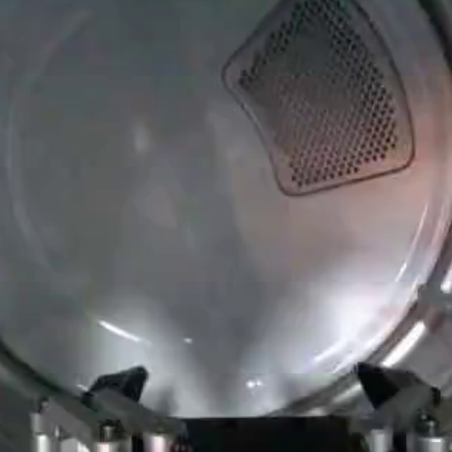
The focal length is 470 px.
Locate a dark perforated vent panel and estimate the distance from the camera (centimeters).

(321, 86), 53.1 centimetres

